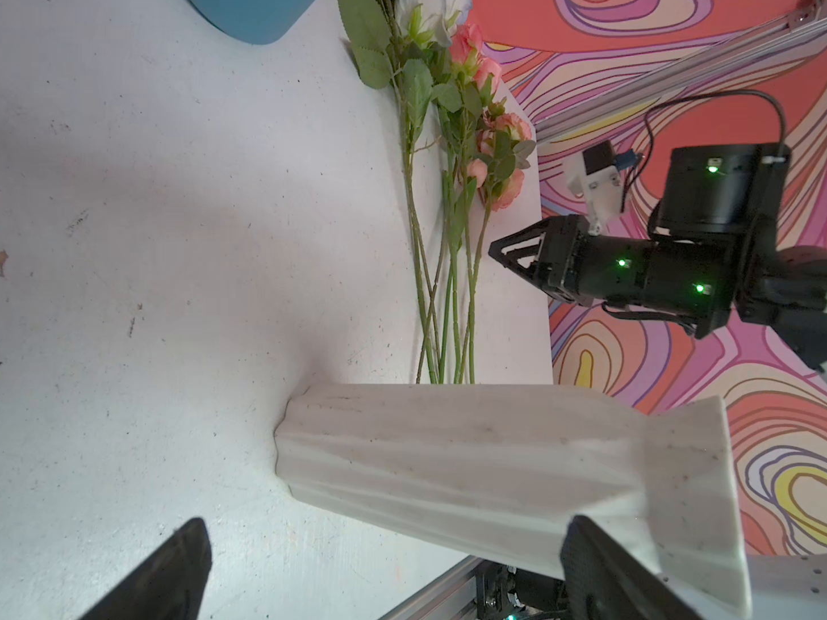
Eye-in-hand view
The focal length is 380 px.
Question: Is it false or true that the blue vase @ (253, 16) lies on the side of the white vase @ (472, 468) opposite the right?
Answer: True.

Question: In a depth visualization where nearer surfaces are drawn brighter, which would appear darker, the white vase @ (472, 468) or the blue vase @ (253, 16)?
Answer: The blue vase.

Question: If the blue vase @ (253, 16) swapped spots with whatever lies at the centre of the frame, would the blue vase @ (253, 16) head left or right?
Answer: Right.

Question: Looking from the bottom of the picture upward, is the blue vase @ (253, 16) seen later than the white vase @ (472, 468)?
Answer: Yes.

